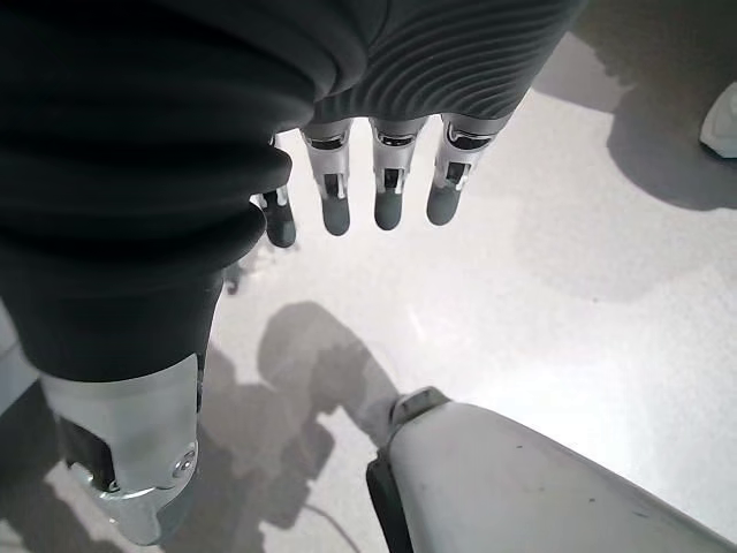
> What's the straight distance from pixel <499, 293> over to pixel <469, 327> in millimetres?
59 millimetres
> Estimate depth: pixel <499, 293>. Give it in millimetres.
449 millimetres
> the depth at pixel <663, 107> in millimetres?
454 millimetres
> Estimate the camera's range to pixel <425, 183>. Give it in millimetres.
477 millimetres
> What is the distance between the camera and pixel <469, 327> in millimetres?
448 millimetres
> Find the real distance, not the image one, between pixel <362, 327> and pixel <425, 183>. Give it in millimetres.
213 millimetres
